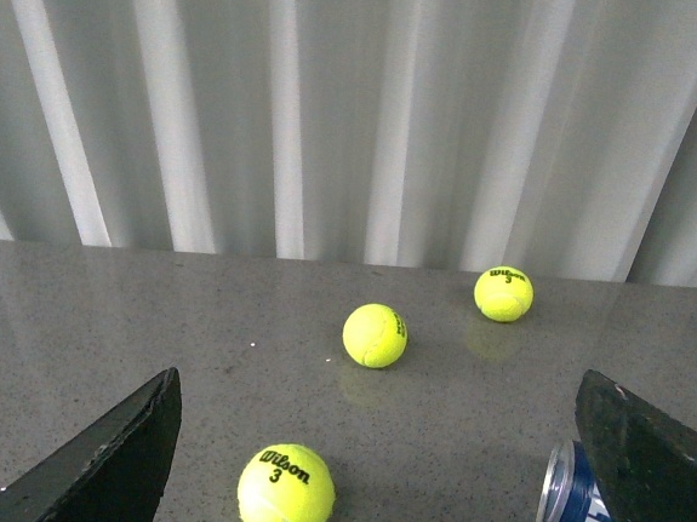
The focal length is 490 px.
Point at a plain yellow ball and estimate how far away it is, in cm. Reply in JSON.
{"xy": [504, 287], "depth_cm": 58.0}
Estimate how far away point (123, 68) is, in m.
0.615
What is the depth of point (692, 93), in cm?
56.4
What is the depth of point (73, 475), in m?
0.068
